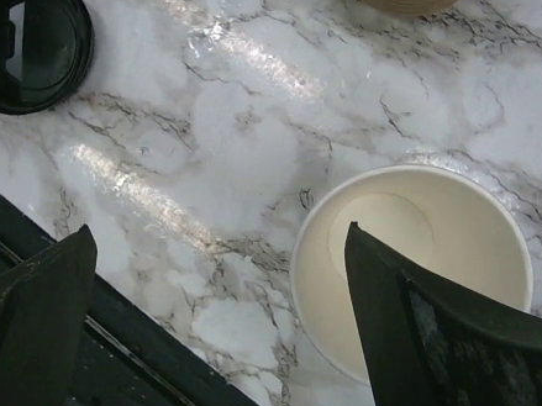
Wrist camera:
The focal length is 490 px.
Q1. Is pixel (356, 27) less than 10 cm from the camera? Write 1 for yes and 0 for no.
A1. 0

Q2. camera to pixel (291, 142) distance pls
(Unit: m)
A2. The camera is 0.300 m from pixel (291, 142).

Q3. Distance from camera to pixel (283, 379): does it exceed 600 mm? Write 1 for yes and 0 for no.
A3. 0

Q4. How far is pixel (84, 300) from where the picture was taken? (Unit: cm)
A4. 13.7 cm or so.

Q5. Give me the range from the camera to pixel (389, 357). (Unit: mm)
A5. Depth: 110 mm.

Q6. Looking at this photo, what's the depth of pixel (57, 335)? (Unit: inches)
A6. 4.5 in.

